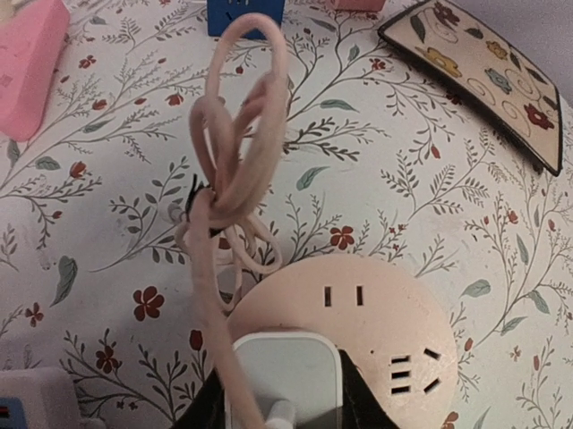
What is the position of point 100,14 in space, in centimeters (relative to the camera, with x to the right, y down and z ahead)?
(-18.3, -19.6, 22.4)

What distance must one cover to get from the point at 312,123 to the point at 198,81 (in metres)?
0.09

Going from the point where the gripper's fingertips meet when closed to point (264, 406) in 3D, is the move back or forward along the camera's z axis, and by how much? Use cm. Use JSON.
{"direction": "back", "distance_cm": 2.5}

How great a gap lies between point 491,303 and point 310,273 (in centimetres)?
13.1

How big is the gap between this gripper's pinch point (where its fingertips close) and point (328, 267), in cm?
4.0

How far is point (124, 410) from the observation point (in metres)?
0.11

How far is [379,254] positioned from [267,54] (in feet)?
0.55

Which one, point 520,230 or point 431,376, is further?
point 520,230

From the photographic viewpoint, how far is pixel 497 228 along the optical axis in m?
0.18

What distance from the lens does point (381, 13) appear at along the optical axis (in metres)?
0.28

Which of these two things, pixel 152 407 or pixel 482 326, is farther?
pixel 482 326

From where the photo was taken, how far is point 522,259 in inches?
6.73

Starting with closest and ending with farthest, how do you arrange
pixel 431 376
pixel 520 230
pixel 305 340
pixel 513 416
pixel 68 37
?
pixel 305 340
pixel 431 376
pixel 513 416
pixel 520 230
pixel 68 37

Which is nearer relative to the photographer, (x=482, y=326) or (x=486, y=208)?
(x=482, y=326)

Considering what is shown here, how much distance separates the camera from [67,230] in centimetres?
13.9

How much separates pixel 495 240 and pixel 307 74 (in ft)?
0.59

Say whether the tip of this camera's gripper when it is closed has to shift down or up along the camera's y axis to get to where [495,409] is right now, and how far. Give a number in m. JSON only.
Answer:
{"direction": "down", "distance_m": 0.068}

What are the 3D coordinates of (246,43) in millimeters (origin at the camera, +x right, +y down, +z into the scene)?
(-30, -135, 219)

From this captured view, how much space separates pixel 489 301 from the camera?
0.507 ft

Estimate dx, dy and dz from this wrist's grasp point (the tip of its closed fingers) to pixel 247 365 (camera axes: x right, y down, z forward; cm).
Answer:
(-1.0, -1.1, -2.1)

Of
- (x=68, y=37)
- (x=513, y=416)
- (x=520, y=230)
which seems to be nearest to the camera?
(x=513, y=416)

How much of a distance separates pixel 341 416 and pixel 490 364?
0.13m

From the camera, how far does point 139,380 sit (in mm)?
116

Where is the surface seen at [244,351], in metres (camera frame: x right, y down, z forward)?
(-0.010, 0.038, 0.075)

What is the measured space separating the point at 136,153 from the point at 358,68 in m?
0.18

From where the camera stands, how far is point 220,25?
0.21 m

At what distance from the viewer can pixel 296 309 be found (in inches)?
4.27
